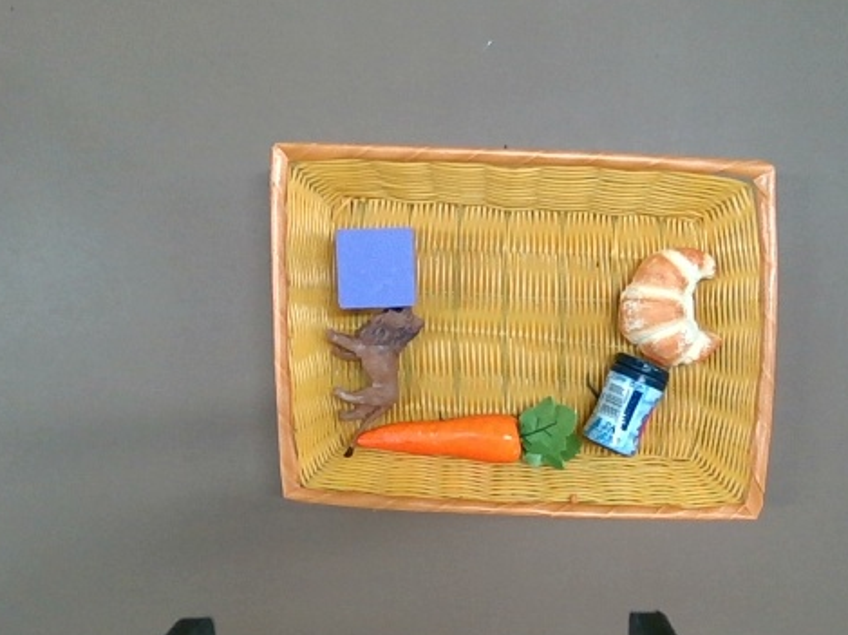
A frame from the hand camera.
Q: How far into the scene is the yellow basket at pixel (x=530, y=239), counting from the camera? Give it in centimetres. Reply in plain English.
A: Seen from the camera, the yellow basket at pixel (x=530, y=239) lies at a depth of 59.9 cm.
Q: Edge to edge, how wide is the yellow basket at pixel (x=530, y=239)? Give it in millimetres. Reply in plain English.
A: The yellow basket at pixel (x=530, y=239) measures 393 mm across.
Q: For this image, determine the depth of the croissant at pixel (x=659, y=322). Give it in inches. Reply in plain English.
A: From where the picture was taken, the croissant at pixel (x=659, y=322) is about 22.2 in away.
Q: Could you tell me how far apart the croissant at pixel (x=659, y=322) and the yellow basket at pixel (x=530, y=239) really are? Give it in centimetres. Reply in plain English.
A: The real-world distance between the croissant at pixel (x=659, y=322) and the yellow basket at pixel (x=530, y=239) is approximately 12.9 cm.
